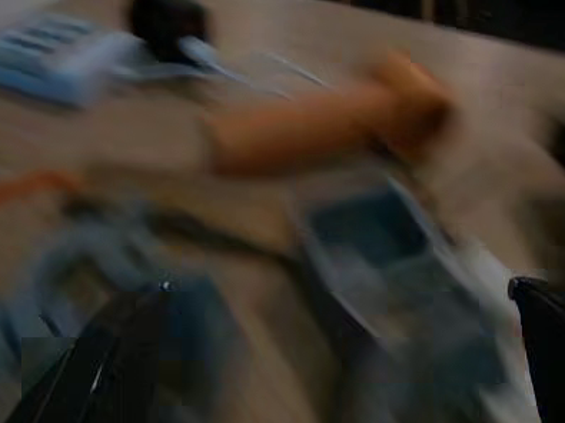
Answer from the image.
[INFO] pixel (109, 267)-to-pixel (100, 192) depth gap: 5 centimeters.
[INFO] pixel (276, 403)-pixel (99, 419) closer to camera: Pixel (99, 419).
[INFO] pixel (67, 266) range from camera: 27 centimeters.
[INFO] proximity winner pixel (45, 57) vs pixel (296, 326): Pixel (296, 326).
